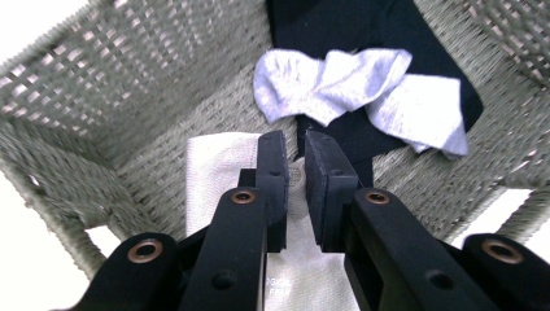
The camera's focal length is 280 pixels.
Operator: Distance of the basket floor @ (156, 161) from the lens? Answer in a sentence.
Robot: The distance from the camera to the basket floor @ (156, 161) is 261 mm.
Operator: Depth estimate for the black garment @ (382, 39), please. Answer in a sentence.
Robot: From the lens, the black garment @ (382, 39) is about 271 mm away.
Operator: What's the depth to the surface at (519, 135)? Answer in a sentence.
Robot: The distance from the camera to the surface at (519, 135) is 246 mm.
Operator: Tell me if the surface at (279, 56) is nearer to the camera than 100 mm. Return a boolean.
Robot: false
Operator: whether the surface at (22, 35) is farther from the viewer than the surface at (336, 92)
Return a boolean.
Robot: true
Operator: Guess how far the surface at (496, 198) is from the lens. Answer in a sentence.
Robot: The scene depth at the surface at (496, 198) is 200 mm.
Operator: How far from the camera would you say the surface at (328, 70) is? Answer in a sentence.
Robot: From the lens, the surface at (328, 70) is about 260 mm away.
